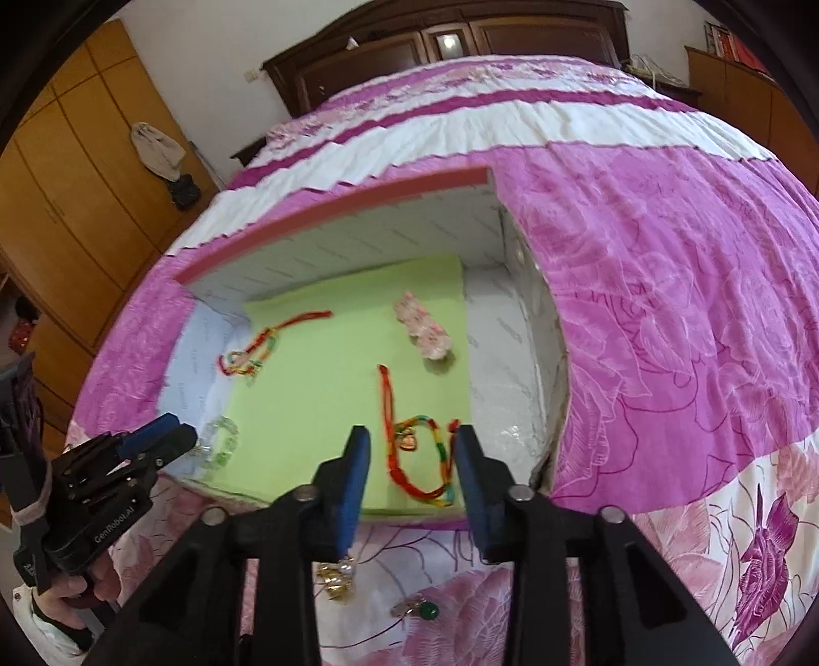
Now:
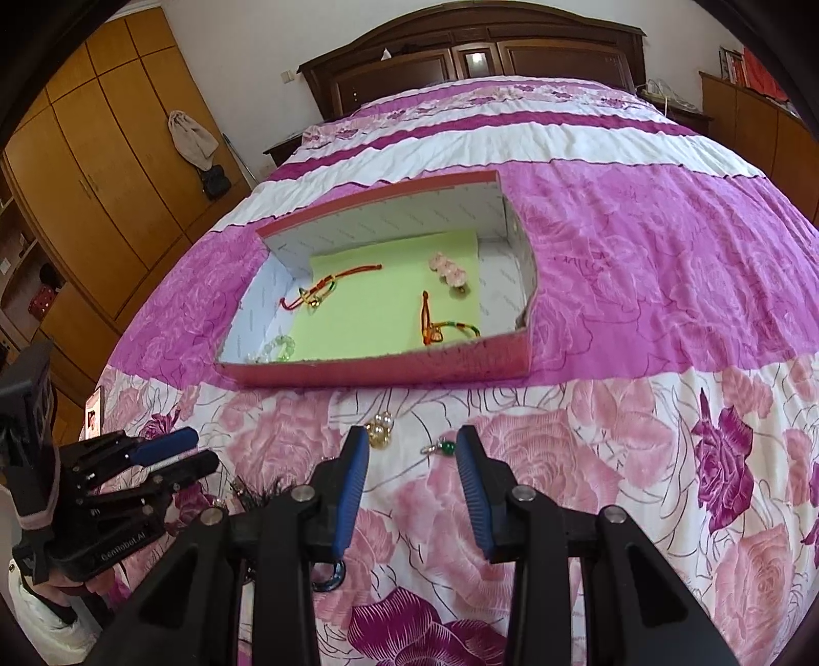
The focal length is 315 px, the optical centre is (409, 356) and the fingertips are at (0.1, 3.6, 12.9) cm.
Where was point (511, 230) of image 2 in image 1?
[513, 257]
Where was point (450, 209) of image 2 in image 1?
[419, 227]
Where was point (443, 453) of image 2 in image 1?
[421, 617]
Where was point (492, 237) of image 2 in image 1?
[484, 264]
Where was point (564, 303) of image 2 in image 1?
[596, 376]
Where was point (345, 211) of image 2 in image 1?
[270, 244]
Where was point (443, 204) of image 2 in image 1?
[405, 222]
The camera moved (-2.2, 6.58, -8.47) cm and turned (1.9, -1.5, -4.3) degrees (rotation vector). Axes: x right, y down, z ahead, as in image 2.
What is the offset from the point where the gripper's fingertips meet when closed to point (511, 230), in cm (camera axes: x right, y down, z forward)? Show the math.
In image 1: (513, 257)
Lens distortion: too large to triangulate
Estimated depth ≈ 26.6 cm
Right of the camera ≈ 9.4 cm
Down from the camera ≈ -11.7 cm
From the fingertips = (right, down, depth) - fingertips = (9.4, -11.7, 26.6) - (0.1, 3.6, 12.9) = (9.3, -15.3, 13.7) cm
Would closing now pinch that exact spot? no
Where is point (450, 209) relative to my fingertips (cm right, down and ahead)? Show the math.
In image 1: (419, 227)
Lens distortion: too large to triangulate
Estimated depth ≈ 27.2 cm
Right of the camera ≈ 3.8 cm
Down from the camera ≈ -13.8 cm
From the fingertips = (right, down, depth) - fingertips = (3.8, -13.8, 27.2) - (0.1, 3.6, 12.9) = (3.7, -17.4, 14.3) cm
Would closing now pinch that exact spot? no
